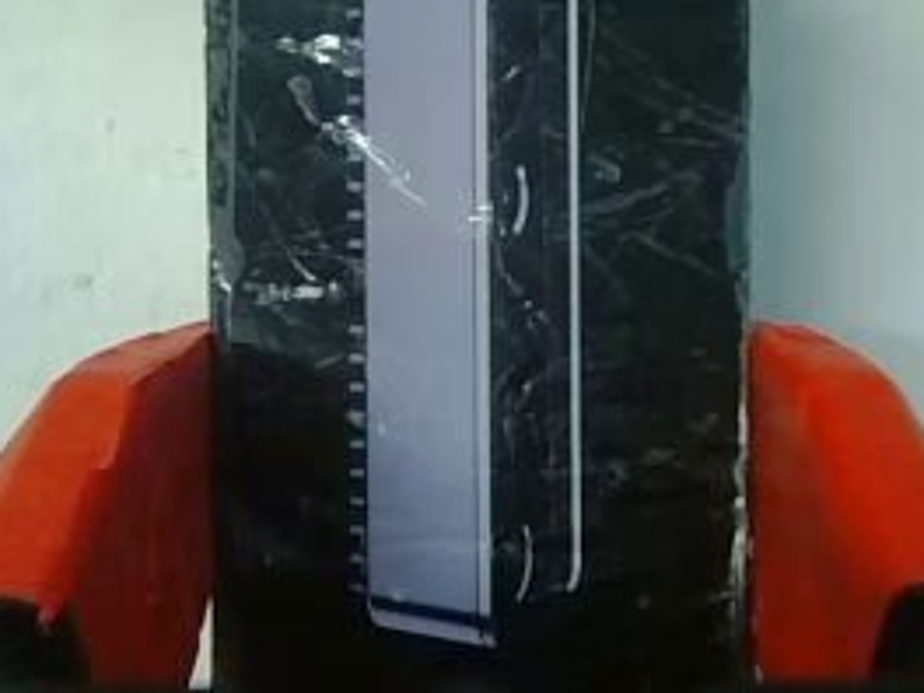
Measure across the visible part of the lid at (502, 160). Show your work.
Physical size ≈ 5.7 cm
Endpoints: (211, 165), (743, 157)
Size in pixels = √((743 − 211)² + (165 − 157)²) = 532 px
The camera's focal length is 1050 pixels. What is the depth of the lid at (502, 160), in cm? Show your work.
Depth = focal length × physical size ÷ size in pixels = 1050 × 5.7 ÷ 532 = 11.2 cm
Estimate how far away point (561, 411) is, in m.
0.111
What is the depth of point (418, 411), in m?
0.114
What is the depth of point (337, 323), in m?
0.115
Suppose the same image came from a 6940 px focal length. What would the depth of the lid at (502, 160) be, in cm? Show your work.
Depth = focal length × physical size ÷ size in pixels = 6940 × 5.7 ÷ 532 = 74.4 cm
